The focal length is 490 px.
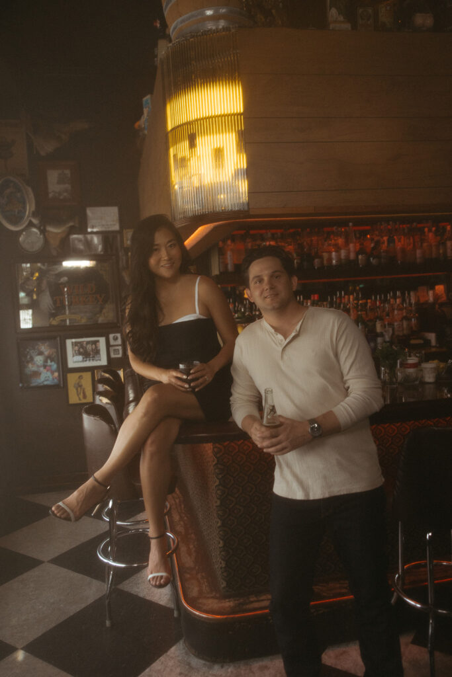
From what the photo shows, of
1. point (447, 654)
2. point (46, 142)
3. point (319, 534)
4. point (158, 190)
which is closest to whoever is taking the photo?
point (319, 534)

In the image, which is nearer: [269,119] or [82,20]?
[269,119]

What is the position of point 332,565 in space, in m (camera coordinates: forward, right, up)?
(2.22, 0.48, -1.03)

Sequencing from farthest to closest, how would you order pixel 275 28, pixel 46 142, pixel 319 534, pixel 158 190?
pixel 46 142 > pixel 158 190 > pixel 275 28 > pixel 319 534

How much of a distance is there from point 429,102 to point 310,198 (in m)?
0.98

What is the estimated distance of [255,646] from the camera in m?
2.09

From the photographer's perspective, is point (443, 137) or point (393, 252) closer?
point (443, 137)

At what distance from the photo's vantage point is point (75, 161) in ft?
15.3

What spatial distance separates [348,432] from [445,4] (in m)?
3.09

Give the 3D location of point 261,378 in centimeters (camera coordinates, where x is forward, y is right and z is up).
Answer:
(169, 12, -14)

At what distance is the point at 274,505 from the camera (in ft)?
5.47

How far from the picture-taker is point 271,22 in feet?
9.73

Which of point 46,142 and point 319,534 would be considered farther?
point 46,142

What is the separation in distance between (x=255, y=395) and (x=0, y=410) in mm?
3474

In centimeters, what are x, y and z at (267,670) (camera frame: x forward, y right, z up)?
(202, 17, -137)

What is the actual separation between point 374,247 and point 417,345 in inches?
43.0

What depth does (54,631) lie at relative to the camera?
2.39 m

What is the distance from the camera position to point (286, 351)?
163cm

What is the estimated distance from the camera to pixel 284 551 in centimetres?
159

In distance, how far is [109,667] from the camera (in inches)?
82.5

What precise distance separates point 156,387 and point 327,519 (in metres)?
0.86

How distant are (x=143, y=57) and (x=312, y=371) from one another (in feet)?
11.7

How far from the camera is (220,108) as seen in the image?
2.77 metres
